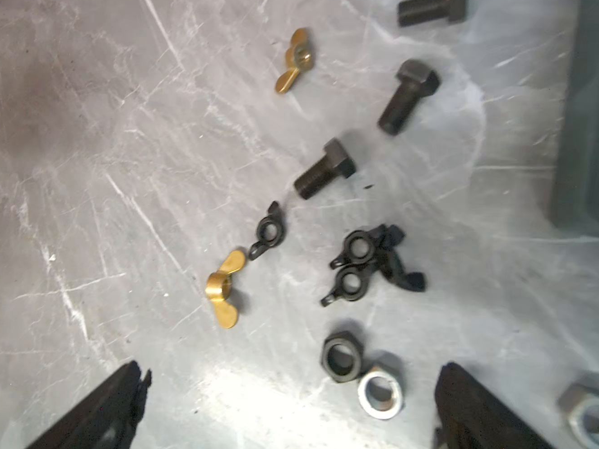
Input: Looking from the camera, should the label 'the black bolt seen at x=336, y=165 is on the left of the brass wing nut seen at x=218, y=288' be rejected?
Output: yes
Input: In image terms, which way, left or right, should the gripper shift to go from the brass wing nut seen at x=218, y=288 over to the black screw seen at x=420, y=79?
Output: right
